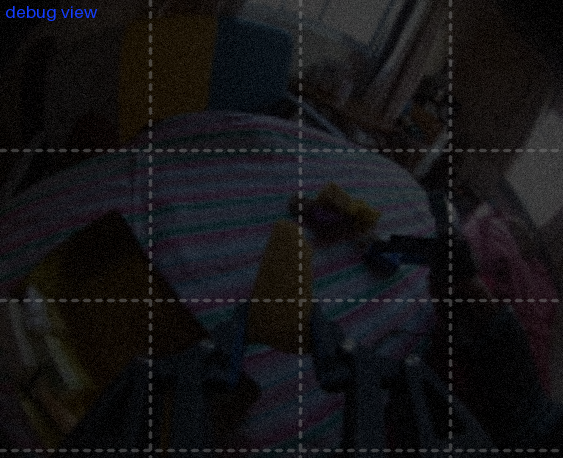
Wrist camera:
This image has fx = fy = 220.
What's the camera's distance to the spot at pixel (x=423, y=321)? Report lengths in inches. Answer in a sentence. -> It's 12.5 inches away.
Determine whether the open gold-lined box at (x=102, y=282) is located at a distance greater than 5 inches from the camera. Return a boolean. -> True
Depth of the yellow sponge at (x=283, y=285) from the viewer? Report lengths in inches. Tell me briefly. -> Roughly 4.3 inches from the viewpoint.
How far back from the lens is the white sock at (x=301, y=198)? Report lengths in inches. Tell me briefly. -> Somewhere near 15.0 inches.
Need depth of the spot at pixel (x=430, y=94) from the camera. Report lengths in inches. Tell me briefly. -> 56.7 inches from the camera.
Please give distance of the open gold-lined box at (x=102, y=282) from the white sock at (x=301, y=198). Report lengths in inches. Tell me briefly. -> Approximately 13.7 inches.
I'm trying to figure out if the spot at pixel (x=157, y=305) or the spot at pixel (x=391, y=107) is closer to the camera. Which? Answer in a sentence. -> The spot at pixel (x=157, y=305) is nearer.
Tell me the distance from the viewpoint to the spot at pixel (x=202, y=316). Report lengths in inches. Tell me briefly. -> Estimated at 9.2 inches.
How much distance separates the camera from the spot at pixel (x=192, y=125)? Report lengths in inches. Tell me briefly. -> Estimated at 16.1 inches.
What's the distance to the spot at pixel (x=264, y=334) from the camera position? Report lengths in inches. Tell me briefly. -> Roughly 3.7 inches from the viewpoint.
